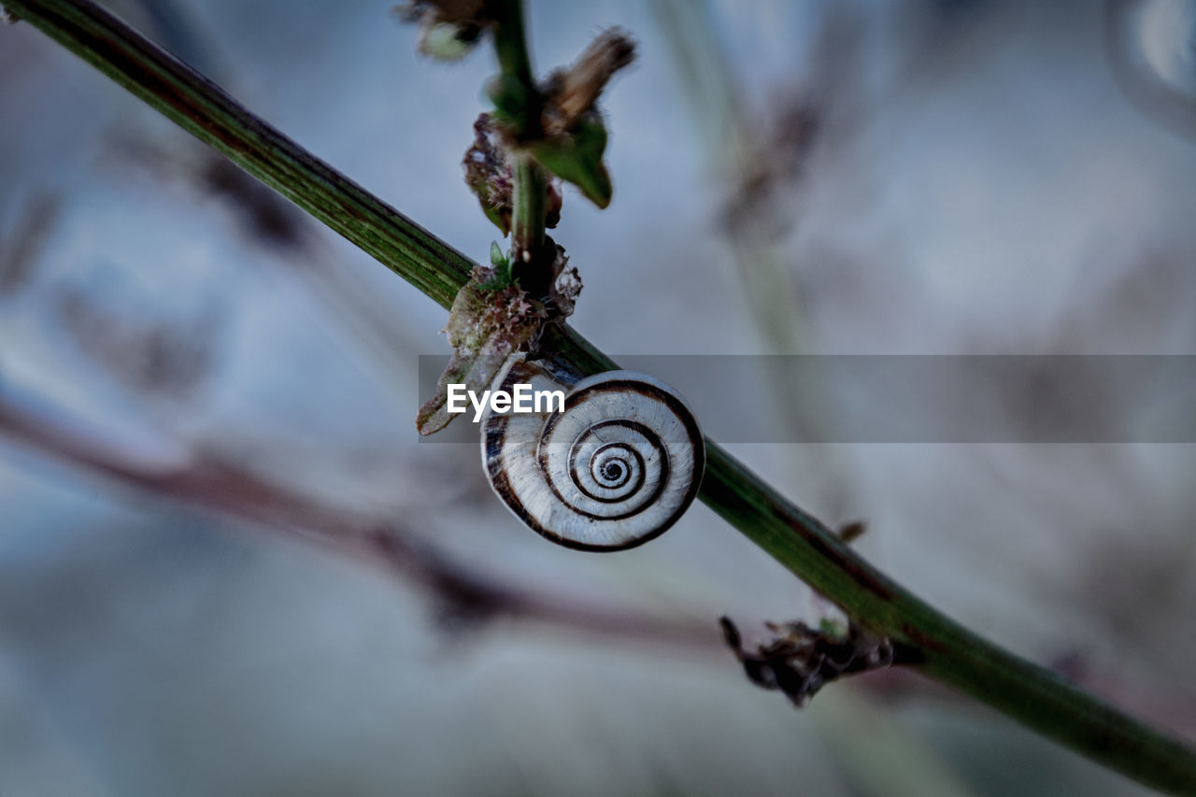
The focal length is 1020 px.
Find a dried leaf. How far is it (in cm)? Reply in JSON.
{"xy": [496, 327], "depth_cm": 7.0}
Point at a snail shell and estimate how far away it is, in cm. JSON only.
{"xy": [594, 459], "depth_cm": 7.7}
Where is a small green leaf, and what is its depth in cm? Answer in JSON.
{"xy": [579, 158], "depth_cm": 5.9}
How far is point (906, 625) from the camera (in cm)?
8.5
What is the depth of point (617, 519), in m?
0.077
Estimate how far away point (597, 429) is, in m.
0.075
